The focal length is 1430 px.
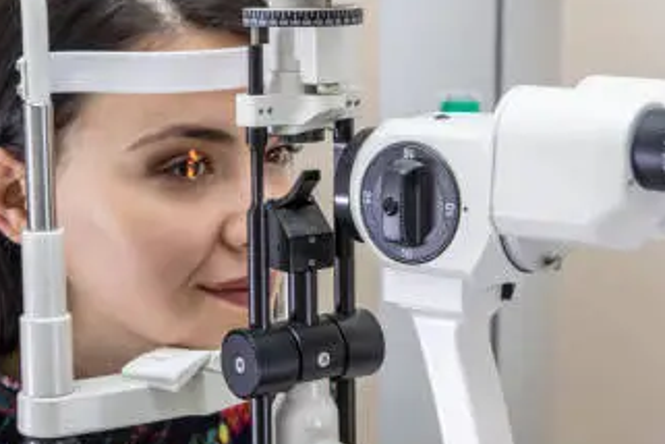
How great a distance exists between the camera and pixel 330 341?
80cm

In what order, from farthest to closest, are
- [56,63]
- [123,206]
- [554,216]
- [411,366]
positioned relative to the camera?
[411,366]
[123,206]
[56,63]
[554,216]

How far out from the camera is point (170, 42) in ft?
3.84

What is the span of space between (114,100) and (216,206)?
118 millimetres

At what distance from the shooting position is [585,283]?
1.93m

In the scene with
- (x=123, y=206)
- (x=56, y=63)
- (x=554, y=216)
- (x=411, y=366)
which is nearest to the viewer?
(x=554, y=216)

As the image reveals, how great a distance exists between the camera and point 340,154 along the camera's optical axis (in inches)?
31.8

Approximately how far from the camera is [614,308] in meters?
1.92

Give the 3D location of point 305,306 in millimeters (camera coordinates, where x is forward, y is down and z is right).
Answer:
(806, 47, -15)

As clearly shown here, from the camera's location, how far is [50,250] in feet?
2.89

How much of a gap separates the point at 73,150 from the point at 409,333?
0.63 meters

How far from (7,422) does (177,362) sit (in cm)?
34

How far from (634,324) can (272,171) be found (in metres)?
1.06

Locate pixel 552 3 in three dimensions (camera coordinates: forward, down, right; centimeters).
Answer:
(181, -27, 27)

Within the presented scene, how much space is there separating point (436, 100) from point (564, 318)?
0.42 meters

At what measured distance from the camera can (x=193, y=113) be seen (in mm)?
1115

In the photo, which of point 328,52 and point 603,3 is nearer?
point 328,52

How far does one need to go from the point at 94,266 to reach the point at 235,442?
11.1 inches

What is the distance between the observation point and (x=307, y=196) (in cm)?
81

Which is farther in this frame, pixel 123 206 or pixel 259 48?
pixel 123 206

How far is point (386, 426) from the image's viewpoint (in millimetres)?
1727

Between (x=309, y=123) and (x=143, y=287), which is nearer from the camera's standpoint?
(x=309, y=123)

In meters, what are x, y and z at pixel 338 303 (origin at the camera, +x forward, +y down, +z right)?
(0.83, 0.05, 0.00)
